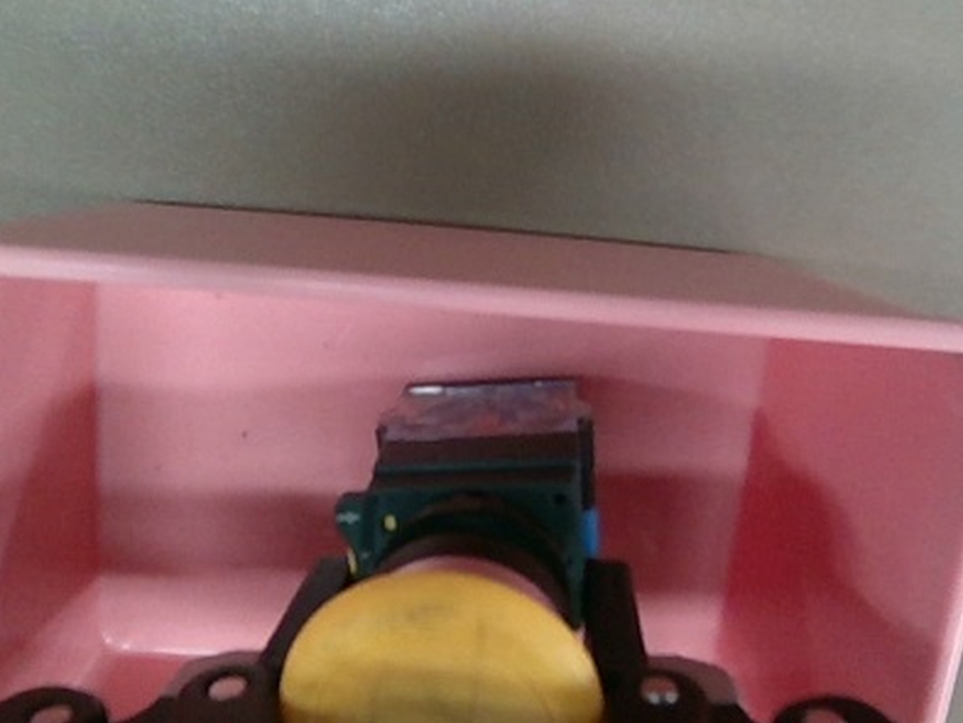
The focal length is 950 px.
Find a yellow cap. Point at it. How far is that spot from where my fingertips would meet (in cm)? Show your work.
Where the fingertips would meet: at (475, 618), depth ≈ 16.4 cm
Yellow cap: at (442, 699), depth ≈ 11.0 cm
Ahead = object depth - fingertip depth = 11.0 - 16.4 = -5.4 cm
Right of the fingertips ≈ 0.0 cm
Down from the fingertips ≈ -1.0 cm
Straight-line distance = √(ahead² + right² + down²) = √((-5.4)² + 0.0² + (-1.0)²) = 5.5 cm
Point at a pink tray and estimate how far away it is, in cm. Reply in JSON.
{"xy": [82, 430], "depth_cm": 17.1}
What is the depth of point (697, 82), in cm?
17.4
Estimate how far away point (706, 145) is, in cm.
17.7
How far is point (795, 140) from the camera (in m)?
0.178
